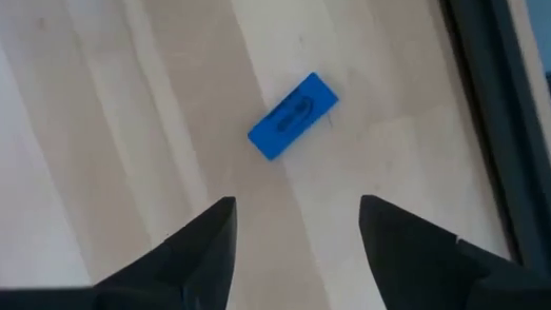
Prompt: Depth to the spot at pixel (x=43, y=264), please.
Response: 8.5 in

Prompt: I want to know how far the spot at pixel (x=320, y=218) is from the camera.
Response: 7.5 in

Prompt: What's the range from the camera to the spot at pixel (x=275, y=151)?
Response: 7.2 in

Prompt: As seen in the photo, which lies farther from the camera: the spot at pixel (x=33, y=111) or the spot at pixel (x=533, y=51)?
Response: the spot at pixel (x=33, y=111)

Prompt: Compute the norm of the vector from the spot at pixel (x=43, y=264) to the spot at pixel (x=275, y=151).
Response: 6.7 in

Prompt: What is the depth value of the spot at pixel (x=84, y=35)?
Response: 7.6 in

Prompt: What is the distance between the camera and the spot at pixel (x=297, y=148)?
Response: 7.3 in

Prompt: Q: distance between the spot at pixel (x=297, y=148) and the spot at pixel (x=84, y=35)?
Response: 5.5 in

